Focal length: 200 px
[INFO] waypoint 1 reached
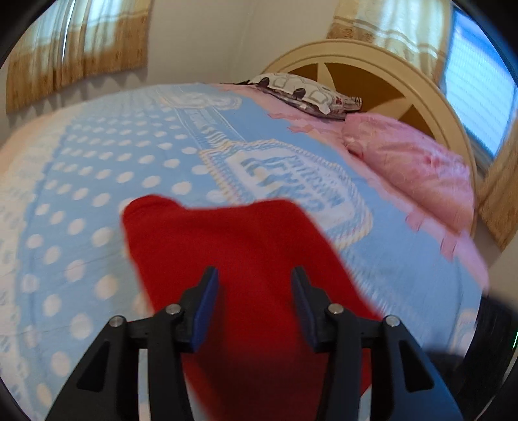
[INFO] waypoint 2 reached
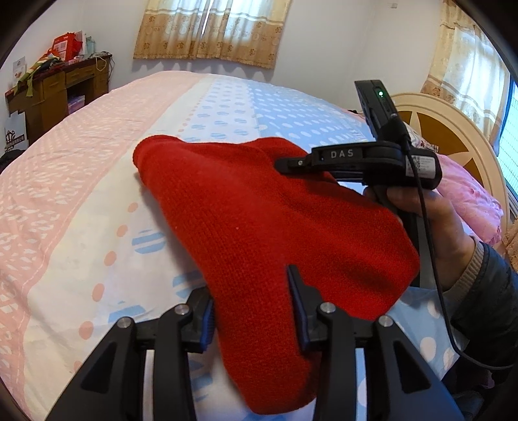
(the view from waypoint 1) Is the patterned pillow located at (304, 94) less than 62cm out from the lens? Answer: No.
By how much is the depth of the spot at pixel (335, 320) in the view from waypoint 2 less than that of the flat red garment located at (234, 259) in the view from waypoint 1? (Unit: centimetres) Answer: 10.9cm.
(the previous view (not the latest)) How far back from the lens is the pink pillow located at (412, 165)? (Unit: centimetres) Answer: 43.7cm.
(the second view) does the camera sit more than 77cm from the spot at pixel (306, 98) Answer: Yes.
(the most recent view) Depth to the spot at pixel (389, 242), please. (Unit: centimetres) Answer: 13.0cm.
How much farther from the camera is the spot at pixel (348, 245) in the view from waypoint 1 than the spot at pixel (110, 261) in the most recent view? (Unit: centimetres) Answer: 15.5cm.
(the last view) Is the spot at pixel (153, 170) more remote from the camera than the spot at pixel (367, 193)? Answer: No.
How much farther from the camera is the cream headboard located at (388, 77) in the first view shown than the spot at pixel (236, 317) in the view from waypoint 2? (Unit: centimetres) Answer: 55.4cm.
